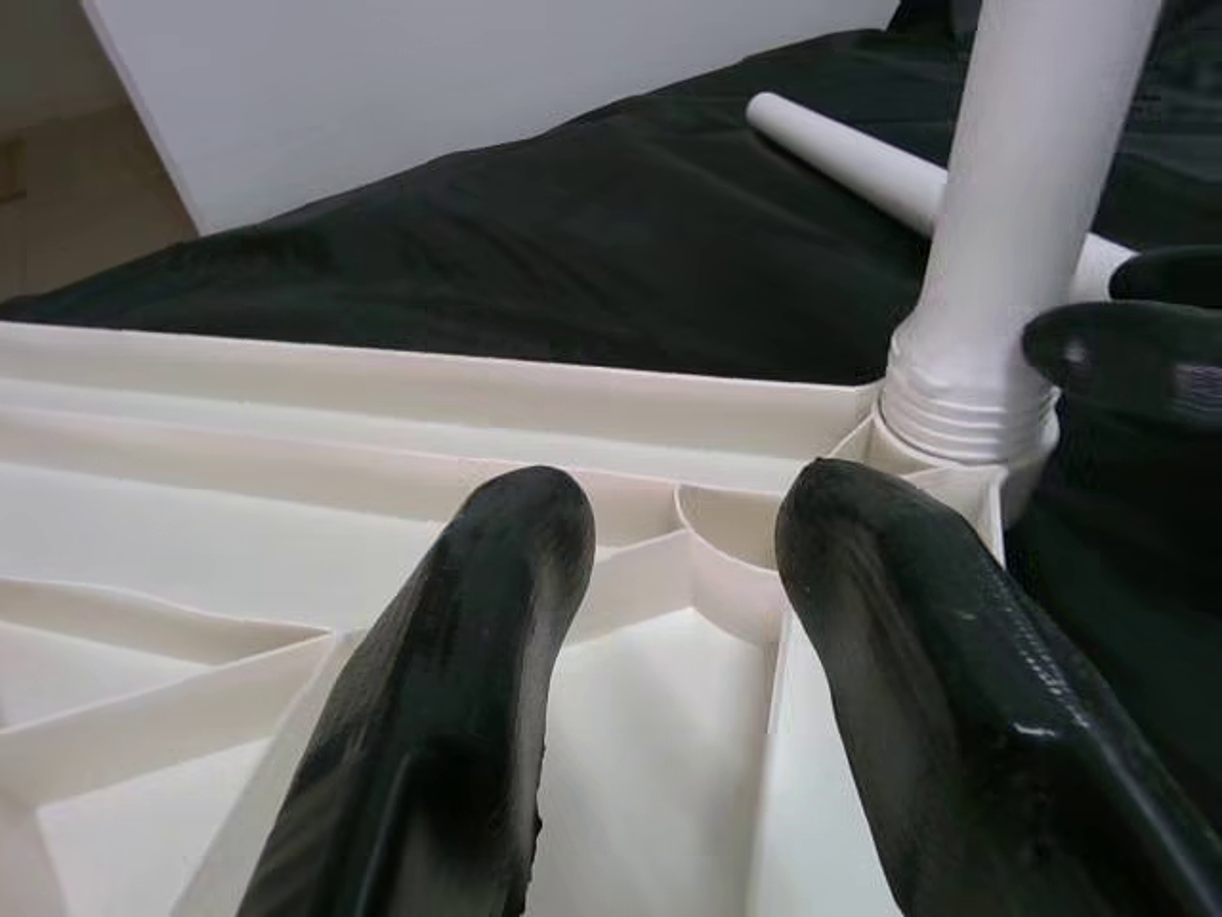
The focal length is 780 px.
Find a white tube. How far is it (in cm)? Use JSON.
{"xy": [944, 383], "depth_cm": 21.4}
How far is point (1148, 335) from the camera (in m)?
0.178
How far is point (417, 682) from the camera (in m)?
0.061
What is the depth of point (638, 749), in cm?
19.0
